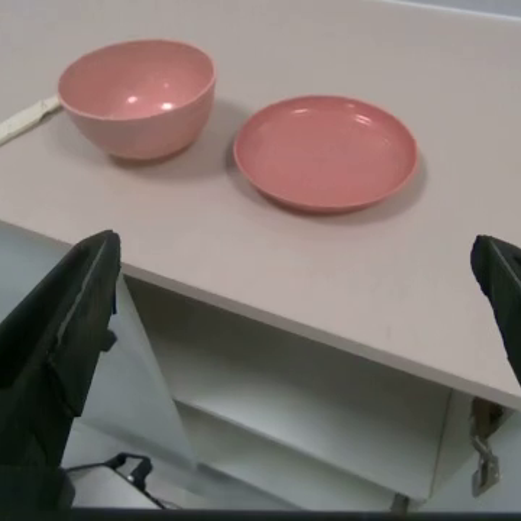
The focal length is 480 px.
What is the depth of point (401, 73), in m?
0.643
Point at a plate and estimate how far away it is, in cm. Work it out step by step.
Pixel: (323, 149)
Edges: (233, 154), (417, 154)
Size in pixels = 417 − 233 = 184 px
Real size ≈ 18.6 cm
Depth = focal length × real size / size in pixels = 480 × 18.6 / 184 = 48.5 cm
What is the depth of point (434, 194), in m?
0.478
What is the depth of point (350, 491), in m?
0.887
